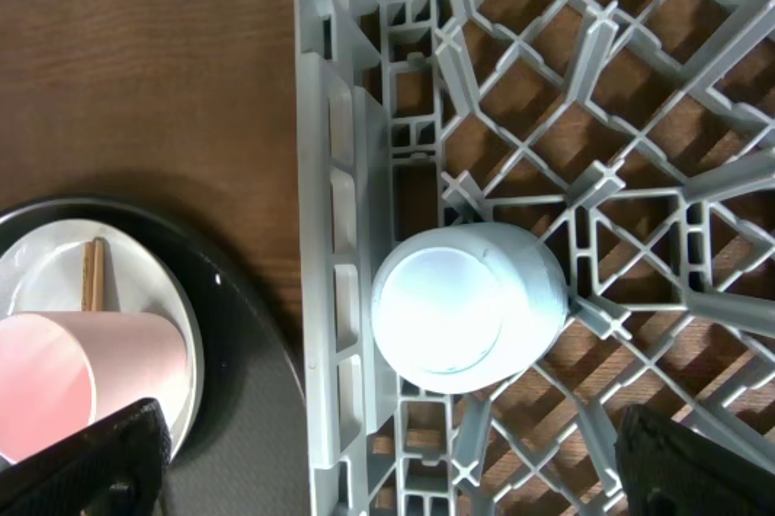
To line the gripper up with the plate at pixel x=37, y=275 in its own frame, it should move 0.25 m left and 0.08 m down.
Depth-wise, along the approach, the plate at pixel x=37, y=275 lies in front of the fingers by 0.22 m.
